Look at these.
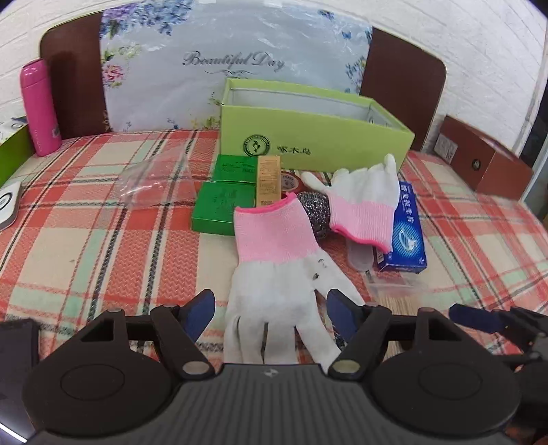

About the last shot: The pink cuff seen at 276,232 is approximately 6.6 cm in width.
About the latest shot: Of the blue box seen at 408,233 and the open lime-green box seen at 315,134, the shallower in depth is the blue box.
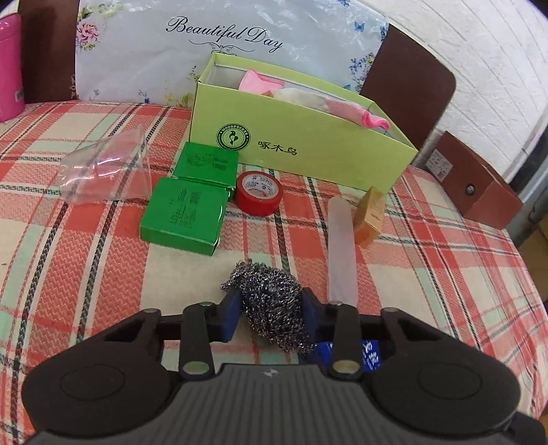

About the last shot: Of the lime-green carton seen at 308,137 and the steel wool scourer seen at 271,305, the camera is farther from the lime-green carton.
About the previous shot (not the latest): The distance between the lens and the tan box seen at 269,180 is 24.9 cm.
